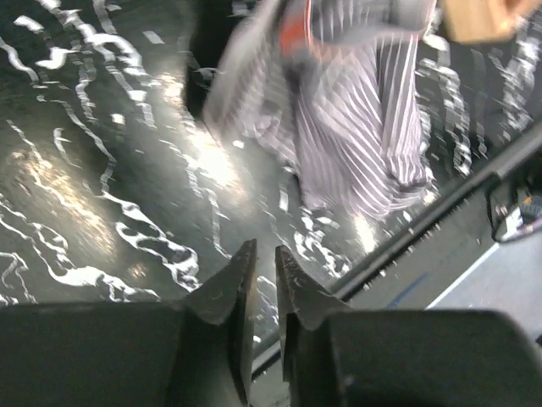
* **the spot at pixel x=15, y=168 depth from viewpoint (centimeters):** 20.8
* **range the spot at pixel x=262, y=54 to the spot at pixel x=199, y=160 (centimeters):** 9.2
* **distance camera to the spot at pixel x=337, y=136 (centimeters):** 28.3
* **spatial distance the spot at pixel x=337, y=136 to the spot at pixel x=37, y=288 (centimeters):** 26.0
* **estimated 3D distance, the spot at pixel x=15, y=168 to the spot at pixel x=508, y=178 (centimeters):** 56.2
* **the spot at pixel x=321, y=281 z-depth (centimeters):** 9.7
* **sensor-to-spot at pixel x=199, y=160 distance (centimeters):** 26.1
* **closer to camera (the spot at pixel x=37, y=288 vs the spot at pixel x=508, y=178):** spot at pixel x=37, y=288
